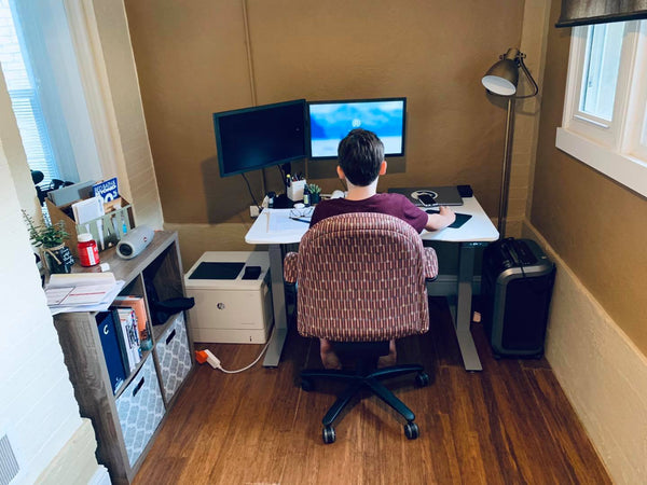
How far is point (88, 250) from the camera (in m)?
2.062
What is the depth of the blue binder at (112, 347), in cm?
195.3
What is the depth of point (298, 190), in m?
2.875
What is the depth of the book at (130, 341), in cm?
207.4
